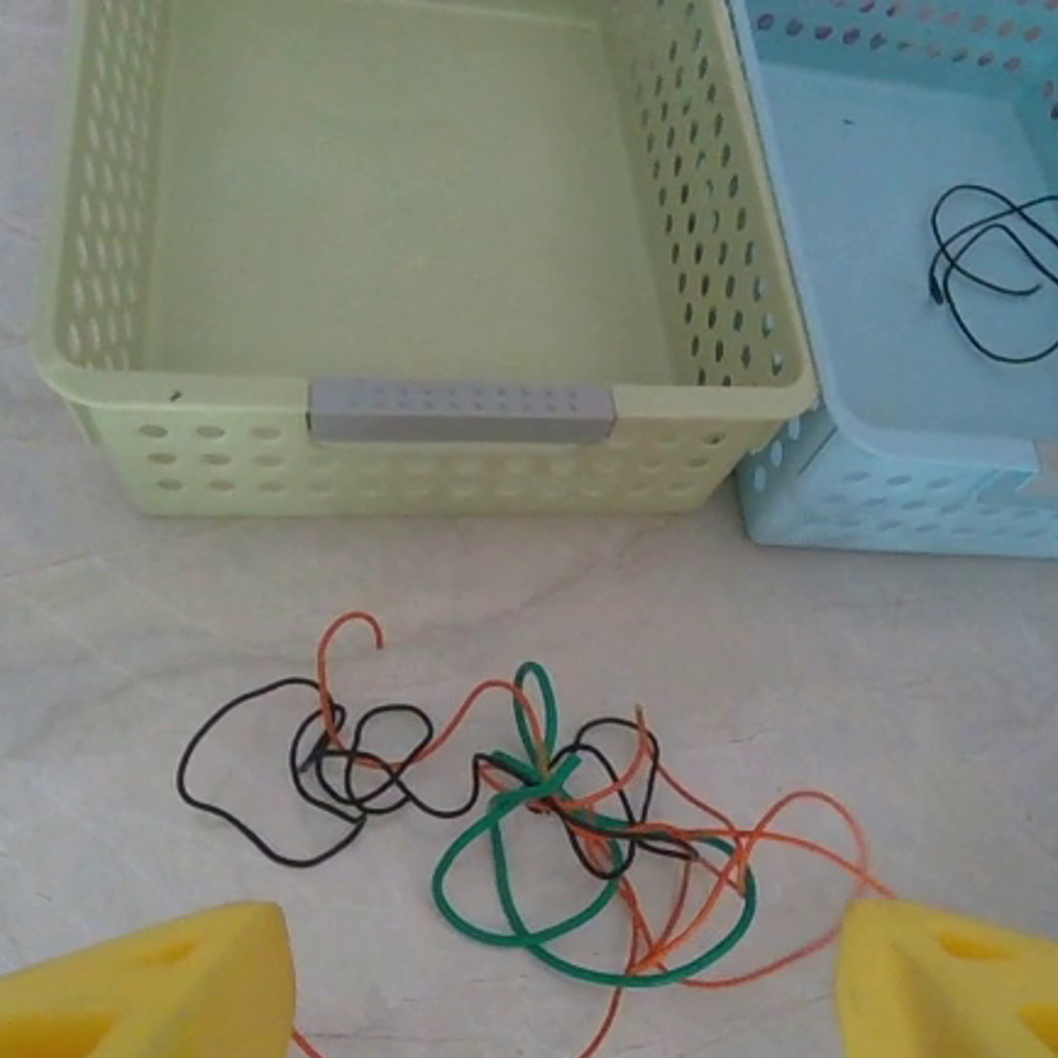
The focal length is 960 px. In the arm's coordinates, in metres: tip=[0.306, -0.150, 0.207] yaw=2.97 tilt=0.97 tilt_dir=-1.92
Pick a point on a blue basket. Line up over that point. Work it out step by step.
Blue basket: pixel (937, 450)
Spot straight below the gripper: (394, 1049)
Error right in the image ≈ 0.133 m
Error up in the image ≈ 0.148 m
Image right, in the arm's axes = (cos(yaw), sin(yaw)) = (cos(2.97), sin(2.97)) = (-0.985, 0.171)
Image up, in the arm's axes = (-sin(yaw), cos(yaw)) = (-0.171, -0.985)
Move = error right · image right + error up · image up = 0.133 · (-0.985, 0.171) + 0.148 · (-0.171, -0.985) = (-0.156, -0.123) m
Target = tip + move = (0.306, -0.150) + (-0.156, -0.123) = (0.150, -0.273) m
Length of the move = √((-0.156)² + (-0.123)²) = 0.199 m
Lined up before moving (within 0.02 m)? 0.199 ≥ 0.02, so no
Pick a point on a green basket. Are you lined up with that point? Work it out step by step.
Green basket: pixel (431, 255)
Spot straight below the gripper: (394, 1049)
Error right in the image ≈ -0.006 m, after correcting for the viewing angle (in raw pixels, the point is right of the landing spot)
Error up in the image ≈ 0.275 m
Image right, in the arm's axes = (cos(yaw), sin(yaw)) = (cos(2.97), sin(2.97)) = (-0.985, 0.171)
Image up, in the arm's axes = (-sin(yaw), cos(yaw)) = (-0.171, -0.985)
Move = error right · image right + error up · image up = -0.006 · (-0.985, 0.171) + 0.275 · (-0.171, -0.985) = (-0.041, -0.272) m
Target = tip + move = (0.306, -0.150) + (-0.041, -0.272) = (0.265, -0.422) m
Length of the move = √((-0.041)² + (-0.272)²) = 0.275 m
Lined up (within 0.02 m)? 0.275 ≥ 0.02, so no
